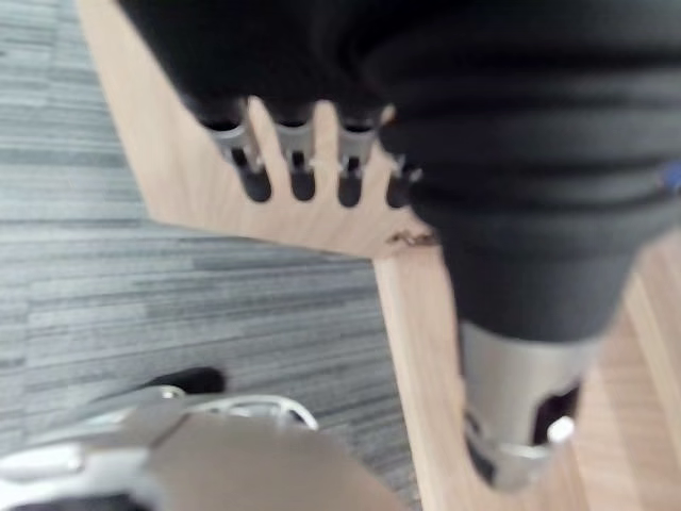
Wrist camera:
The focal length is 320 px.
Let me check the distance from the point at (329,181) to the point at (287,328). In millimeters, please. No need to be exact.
323 millimetres

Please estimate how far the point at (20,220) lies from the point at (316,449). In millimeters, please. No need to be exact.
638 millimetres

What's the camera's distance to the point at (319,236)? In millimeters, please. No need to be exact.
553 millimetres

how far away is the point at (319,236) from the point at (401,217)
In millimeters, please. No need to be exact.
152 millimetres

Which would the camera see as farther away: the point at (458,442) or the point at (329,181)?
the point at (458,442)

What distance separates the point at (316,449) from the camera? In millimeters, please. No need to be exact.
123 millimetres

